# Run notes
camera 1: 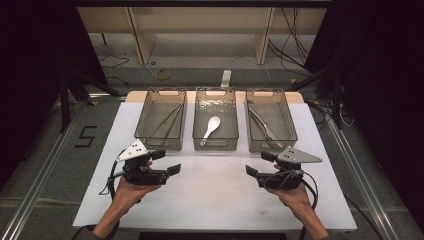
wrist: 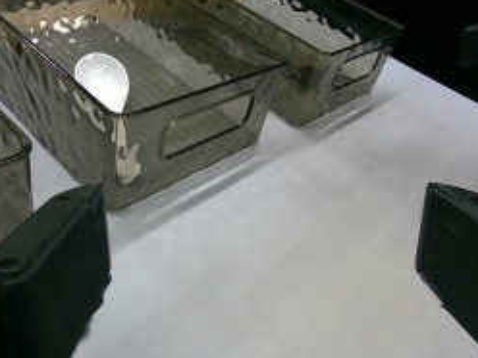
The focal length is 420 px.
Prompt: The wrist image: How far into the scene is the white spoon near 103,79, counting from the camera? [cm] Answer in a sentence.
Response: The white spoon near 103,79 is at a depth of 34.0 cm.

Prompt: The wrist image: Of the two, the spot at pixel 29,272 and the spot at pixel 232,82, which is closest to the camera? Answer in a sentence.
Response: The spot at pixel 29,272 and the spot at pixel 232,82 differ in depth, and the closer of them is the spot at pixel 29,272.

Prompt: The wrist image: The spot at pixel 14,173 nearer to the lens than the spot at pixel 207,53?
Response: Yep

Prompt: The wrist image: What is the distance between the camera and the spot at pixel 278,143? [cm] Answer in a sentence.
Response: Along the camera's viewing axis, the spot at pixel 278,143 is 36.5 cm out.

